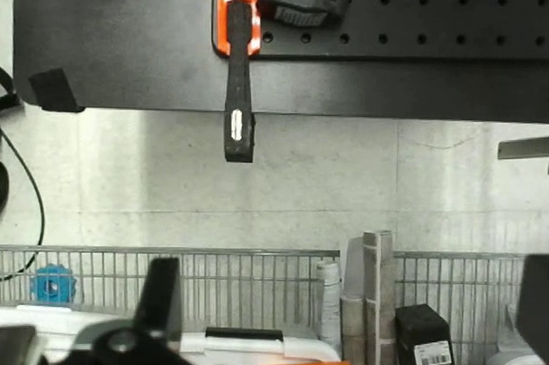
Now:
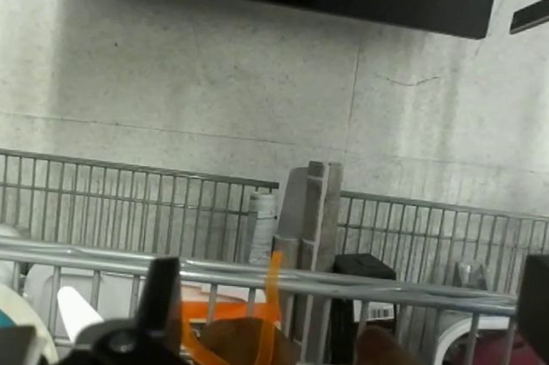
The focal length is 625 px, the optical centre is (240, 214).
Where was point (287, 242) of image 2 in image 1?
[353, 302]
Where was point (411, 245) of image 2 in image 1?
[463, 293]
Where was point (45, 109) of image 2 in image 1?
[138, 205]
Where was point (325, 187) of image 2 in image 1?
[379, 254]
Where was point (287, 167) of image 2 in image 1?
[346, 232]
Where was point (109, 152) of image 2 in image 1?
[194, 235]
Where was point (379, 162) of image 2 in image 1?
[428, 217]
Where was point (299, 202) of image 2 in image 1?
[359, 268]
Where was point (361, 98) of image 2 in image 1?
[405, 164]
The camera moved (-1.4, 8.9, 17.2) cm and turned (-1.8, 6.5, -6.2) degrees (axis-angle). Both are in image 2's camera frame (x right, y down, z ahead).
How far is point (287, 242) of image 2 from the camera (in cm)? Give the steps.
Same point in image 1: (353, 302)
Lens distortion: small
Corrected for the turn = (353, 302) rotated by (1.8, -6.5, 6.2) degrees = (272, 289)
Shift in y = 289 − 242 = 47 px
Pixels from centre = 289 − 214 = 75 px
Depth = (focal length × move down − pixels from centre × move ahead) / shift = (625 × 8.9 − 75 × 17.2) / 47 = (5562.5 − 1290) / 47 = 4272.5 / 47 = 90.9 cm
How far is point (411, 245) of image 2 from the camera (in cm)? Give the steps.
Same point in image 1: (463, 293)
Lens distortion: small
Corrected for the turn = (463, 293) rotated by (1.8, -6.5, 6.2) degrees = (377, 290)
Shift in y = 290 − 245 = 45 px
Pixels from centre = 290 − 214 = 76 px
Depth = (focal length × move down − pixels from centre × move ahead) / shift = (625 × 8.9 − 76 × 17.2) / 45 = (5562.5 − 1307.2) / 45 = 4255.3 / 45 = 94.6 cm
